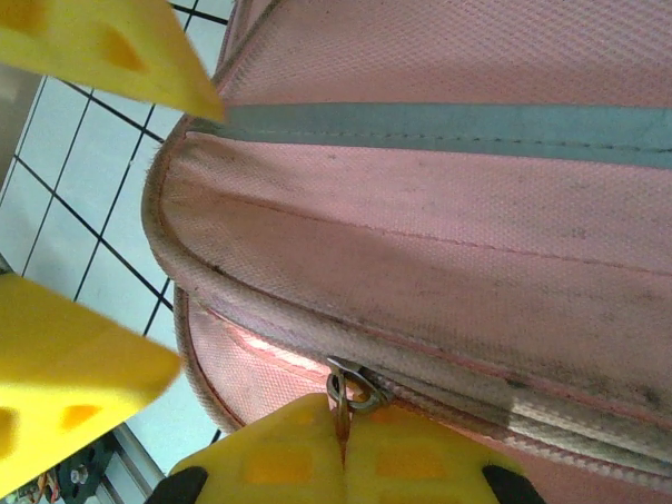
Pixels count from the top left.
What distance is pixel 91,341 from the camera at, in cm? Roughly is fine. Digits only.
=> 9
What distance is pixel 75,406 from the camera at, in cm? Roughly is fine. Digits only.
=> 7
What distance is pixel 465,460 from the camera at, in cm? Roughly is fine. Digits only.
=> 6
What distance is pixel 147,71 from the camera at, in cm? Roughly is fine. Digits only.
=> 7
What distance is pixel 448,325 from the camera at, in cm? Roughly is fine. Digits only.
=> 8
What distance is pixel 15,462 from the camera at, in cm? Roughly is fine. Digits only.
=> 7
